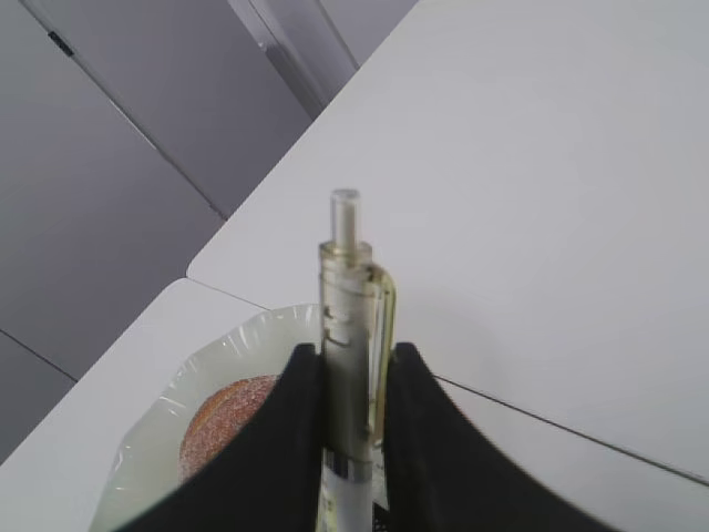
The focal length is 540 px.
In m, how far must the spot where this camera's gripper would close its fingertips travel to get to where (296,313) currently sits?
0.29

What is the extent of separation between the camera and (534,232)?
1.329 feet

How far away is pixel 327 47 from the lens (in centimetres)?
120.3

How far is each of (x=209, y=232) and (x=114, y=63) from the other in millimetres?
364

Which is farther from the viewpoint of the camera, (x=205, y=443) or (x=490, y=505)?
(x=205, y=443)

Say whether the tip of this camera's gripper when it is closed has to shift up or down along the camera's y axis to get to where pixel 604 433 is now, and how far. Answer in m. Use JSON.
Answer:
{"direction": "down", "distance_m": 0.070}

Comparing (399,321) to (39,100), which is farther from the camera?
(39,100)

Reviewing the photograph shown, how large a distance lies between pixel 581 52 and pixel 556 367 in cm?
36.0

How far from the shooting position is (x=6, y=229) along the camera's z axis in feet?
3.03

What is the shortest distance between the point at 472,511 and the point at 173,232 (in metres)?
1.11

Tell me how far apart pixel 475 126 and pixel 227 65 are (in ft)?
2.43

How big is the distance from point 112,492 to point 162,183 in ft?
2.57

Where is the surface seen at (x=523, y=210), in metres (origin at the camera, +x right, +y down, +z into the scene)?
(0.131, -0.027, 0.428)

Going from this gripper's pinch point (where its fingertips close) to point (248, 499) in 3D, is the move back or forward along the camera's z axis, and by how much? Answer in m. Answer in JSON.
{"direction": "back", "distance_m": 0.055}

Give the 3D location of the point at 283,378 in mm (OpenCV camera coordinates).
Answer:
(-14, 24, 99)

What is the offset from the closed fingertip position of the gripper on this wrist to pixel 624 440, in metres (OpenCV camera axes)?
(0.133, 0.071, 0.150)

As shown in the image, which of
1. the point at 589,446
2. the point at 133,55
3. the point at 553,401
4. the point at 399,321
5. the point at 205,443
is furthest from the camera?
the point at 133,55

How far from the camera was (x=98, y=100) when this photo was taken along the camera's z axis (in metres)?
0.98

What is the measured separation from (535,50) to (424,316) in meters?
0.35

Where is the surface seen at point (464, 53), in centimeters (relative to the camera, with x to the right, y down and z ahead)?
(13.5, -24.1, 68.7)

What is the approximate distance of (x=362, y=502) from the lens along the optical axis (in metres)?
0.12

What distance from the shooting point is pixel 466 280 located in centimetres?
40.8

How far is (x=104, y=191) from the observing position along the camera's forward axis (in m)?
1.01

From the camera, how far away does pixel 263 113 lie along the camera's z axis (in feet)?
3.95

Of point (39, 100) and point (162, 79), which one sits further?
point (162, 79)

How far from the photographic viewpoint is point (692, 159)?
373 millimetres

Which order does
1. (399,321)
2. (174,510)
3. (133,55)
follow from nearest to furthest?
1. (174,510)
2. (399,321)
3. (133,55)
